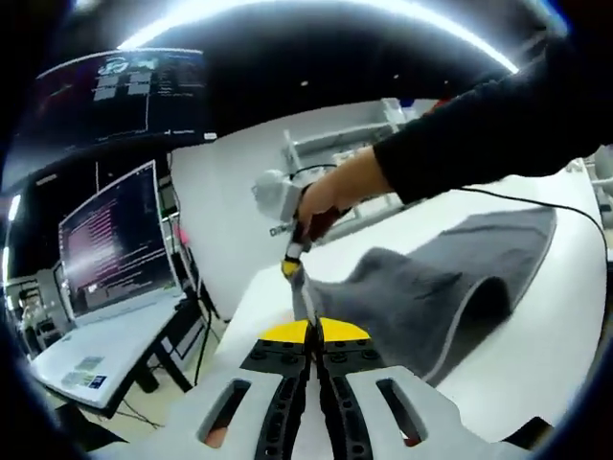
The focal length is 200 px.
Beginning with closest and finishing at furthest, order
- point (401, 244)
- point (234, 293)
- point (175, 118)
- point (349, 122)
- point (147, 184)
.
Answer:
1. point (147, 184)
2. point (175, 118)
3. point (401, 244)
4. point (234, 293)
5. point (349, 122)

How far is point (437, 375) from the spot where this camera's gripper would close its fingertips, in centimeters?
14.4

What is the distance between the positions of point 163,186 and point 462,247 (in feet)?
12.418

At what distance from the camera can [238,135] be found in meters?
2.748

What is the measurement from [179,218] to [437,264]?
113.40 inches

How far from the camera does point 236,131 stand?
2775mm

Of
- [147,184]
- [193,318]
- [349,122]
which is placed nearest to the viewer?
[147,184]

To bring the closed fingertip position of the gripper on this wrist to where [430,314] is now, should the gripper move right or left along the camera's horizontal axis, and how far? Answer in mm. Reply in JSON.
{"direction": "right", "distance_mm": 153}

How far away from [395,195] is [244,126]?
98.95 inches

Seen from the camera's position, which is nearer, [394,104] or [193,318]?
[193,318]

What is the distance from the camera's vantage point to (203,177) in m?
2.509

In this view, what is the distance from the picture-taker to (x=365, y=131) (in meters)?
2.503

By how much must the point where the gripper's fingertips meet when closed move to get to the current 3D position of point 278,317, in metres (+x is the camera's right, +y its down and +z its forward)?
(-0.065, 0.139, 0.271)

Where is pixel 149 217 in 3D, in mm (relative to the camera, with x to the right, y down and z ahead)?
(-265, -18, 258)

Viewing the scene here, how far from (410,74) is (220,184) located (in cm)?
373.1

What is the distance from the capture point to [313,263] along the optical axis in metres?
0.784

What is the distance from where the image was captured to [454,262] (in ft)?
0.987

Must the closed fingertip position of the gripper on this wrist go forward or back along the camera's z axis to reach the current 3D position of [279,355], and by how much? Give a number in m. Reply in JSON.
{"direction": "back", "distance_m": 0.053}

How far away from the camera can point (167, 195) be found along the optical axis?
2685 mm

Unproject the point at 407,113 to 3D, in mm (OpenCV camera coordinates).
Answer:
(1537, -1804, 2565)

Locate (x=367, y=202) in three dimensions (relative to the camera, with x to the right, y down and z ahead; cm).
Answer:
(76.4, -33.7, 262.7)

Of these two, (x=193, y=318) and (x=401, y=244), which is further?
(x=193, y=318)

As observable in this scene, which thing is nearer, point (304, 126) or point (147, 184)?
point (147, 184)

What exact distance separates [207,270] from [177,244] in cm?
53.0

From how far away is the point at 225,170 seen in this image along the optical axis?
104.33 inches

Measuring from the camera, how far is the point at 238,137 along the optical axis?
2.749 metres

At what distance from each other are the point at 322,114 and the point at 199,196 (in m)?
2.306
